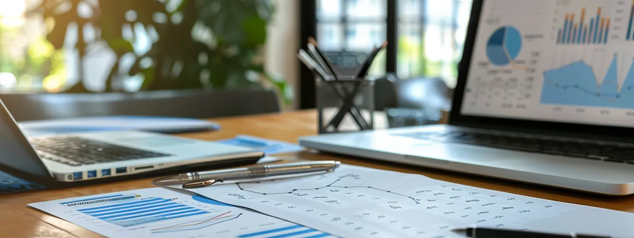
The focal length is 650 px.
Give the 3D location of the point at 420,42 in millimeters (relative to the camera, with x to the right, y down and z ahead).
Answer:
(750, -555, 4731)

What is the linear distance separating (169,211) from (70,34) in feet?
10.2

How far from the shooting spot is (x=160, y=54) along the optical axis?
348 cm

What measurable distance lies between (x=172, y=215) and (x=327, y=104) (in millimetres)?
530

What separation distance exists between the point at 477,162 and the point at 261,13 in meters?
3.09

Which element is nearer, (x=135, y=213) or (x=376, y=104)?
(x=135, y=213)

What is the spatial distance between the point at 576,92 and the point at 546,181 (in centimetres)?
34

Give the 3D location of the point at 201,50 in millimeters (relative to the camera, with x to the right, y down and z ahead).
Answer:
(-629, -373, 3542)

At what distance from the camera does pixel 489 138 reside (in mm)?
874

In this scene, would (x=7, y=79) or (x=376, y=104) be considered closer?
(x=376, y=104)

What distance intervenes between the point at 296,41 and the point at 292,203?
15.3 ft

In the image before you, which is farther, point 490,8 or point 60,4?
point 60,4

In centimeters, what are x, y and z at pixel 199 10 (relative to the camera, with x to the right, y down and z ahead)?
(-64, -59, 354)

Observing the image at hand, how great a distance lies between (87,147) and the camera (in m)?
0.83

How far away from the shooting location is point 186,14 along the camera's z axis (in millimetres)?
3560

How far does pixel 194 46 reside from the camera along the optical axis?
3519 mm

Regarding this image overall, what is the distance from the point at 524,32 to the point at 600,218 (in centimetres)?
52

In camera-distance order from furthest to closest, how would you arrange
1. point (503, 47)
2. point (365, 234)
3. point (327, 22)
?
point (327, 22) → point (503, 47) → point (365, 234)

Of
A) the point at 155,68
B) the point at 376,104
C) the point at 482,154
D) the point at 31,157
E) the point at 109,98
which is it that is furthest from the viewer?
the point at 155,68

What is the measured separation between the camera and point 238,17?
3.43 m

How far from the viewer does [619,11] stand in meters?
0.85

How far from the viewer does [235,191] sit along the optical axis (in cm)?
60

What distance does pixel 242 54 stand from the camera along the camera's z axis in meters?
3.67
